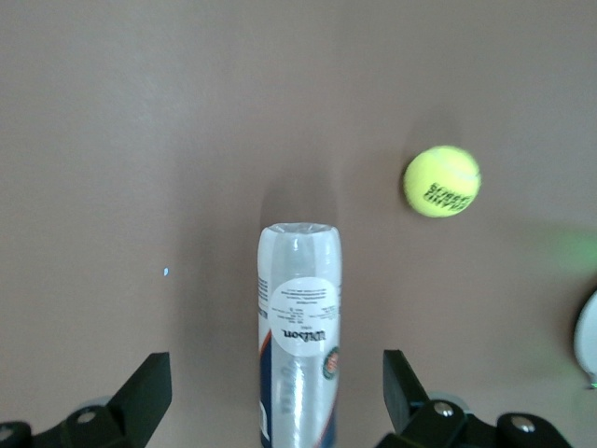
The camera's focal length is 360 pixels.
Query: i need the depth for the surface at (490,360)
Use millimetres. Just the number.
Result: 450
Query: i need the depth for the surface at (21,152)
Use millimetres. Just the number.
Result: 287
Query: i need the depth for the surface at (91,179)
Use millimetres. Just the number.
Result: 302
Query: i need the depth for the surface at (485,388)
Use millimetres. Just the number.
Result: 456
Query: i need the depth for the surface at (385,102)
Use millimetres. Just the number.
Result: 359
Query: i need the depth for the surface at (76,153)
Use millimetres. Just the number.
Result: 296
Query: Determine whether the surface at (242,300) is located at a distance greater than 550 millimetres from the camera. Write 1 for yes and 0 for no.
Result: 0
